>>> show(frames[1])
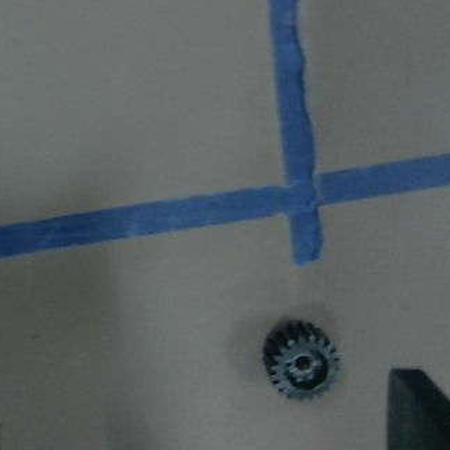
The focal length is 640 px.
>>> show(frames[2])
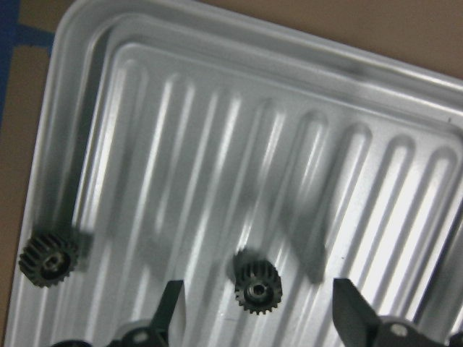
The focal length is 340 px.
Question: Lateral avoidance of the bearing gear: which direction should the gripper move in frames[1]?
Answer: left

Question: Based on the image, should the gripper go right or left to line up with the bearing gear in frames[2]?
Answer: left

